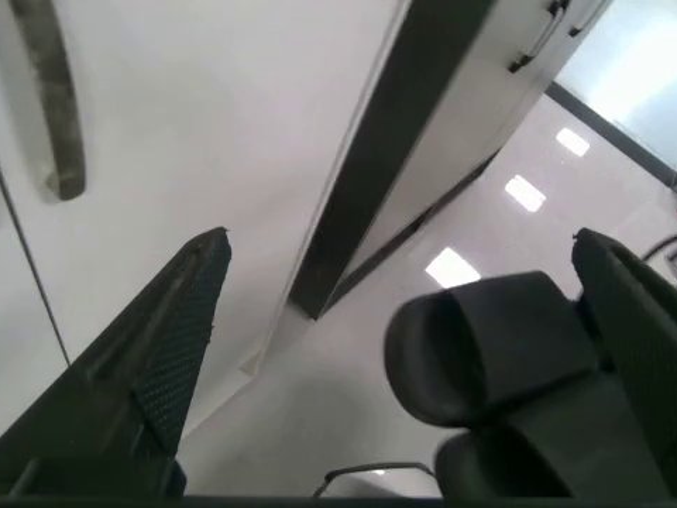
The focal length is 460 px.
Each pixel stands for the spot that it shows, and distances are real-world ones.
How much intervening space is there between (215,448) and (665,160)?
6.898 feet

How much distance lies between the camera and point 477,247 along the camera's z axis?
4.166 feet

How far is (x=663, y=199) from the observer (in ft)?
6.033

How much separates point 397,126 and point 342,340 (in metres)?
0.514

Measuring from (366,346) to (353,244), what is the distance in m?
0.297

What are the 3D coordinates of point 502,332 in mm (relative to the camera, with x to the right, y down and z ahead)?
(106, 51, 290)

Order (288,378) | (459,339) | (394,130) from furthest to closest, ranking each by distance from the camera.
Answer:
1. (288,378)
2. (394,130)
3. (459,339)

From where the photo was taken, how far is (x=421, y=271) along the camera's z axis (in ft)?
3.736

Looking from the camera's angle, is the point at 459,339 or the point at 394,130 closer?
the point at 459,339

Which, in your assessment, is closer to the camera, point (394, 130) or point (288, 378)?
point (394, 130)

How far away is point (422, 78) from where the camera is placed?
0.513 metres

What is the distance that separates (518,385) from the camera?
279mm

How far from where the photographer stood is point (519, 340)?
290 millimetres

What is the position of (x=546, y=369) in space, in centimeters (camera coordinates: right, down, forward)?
(13.4, 7.4, 28.6)

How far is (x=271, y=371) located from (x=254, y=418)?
8.6 centimetres

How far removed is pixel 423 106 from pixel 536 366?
354 millimetres

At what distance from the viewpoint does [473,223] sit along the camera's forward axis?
1.322 meters

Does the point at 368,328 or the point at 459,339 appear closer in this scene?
the point at 459,339

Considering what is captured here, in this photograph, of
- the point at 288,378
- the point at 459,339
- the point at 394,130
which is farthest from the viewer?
the point at 288,378

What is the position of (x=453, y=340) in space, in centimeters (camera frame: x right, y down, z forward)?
(7.6, 5.7, 29.8)

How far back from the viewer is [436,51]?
49.0 centimetres

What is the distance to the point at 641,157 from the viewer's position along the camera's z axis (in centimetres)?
192.9

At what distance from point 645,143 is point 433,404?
84.97 inches
